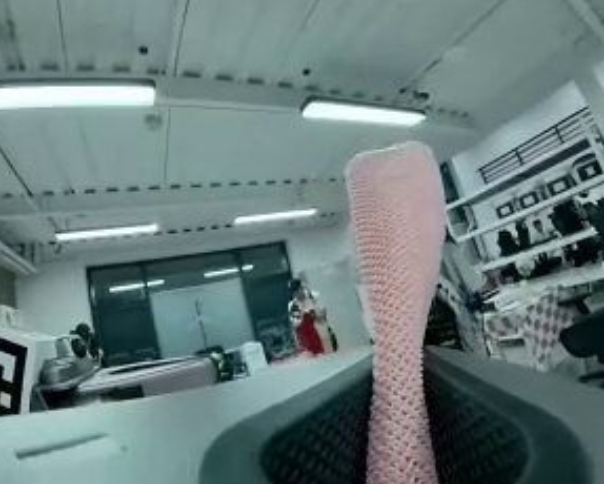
distance from camera to the surface at (228, 51), in m? Answer in a sentence. It's 1.99 m away.
What's the distance to the surface at (573, 257) from the camera position, in m? Tell me briefly. Looks like 3.16 m.
At what distance from the camera does the surface at (302, 87) appear, in m? Answer in a sentence. I'd say 2.51 m.
How much is the distance from the surface at (596, 375) to the surface at (573, 257), in m? Tell me briefly. Approximately 2.48 m.
